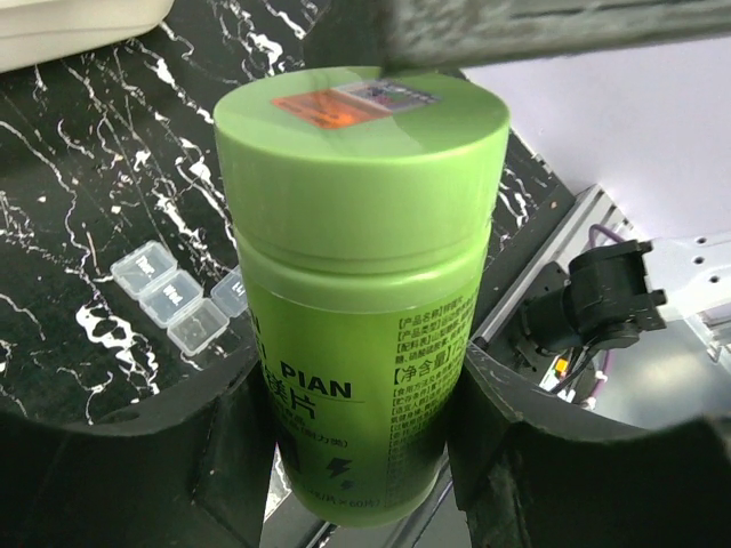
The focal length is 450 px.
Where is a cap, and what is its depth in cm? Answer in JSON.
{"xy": [360, 114], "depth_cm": 7.2}
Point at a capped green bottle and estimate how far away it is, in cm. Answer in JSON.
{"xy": [366, 309], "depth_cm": 7.4}
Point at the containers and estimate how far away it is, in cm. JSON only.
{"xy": [173, 299], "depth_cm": 32.3}
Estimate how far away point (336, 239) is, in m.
0.065
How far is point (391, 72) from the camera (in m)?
0.062
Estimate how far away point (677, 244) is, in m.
0.362
